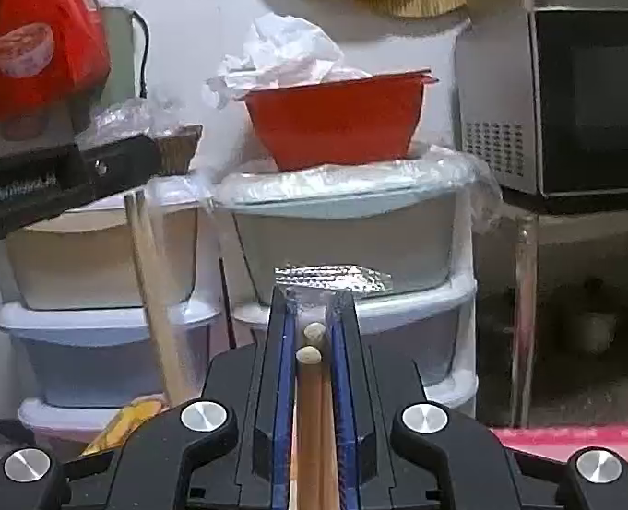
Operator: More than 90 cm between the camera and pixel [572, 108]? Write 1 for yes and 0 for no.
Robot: 0
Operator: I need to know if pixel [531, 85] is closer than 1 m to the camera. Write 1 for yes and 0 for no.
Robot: 1
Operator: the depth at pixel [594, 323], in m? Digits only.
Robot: 0.995
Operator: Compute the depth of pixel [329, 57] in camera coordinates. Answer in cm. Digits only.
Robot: 89.2
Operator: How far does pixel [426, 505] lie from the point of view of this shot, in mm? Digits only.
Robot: 72
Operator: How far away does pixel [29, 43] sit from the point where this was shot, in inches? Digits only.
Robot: 29.9
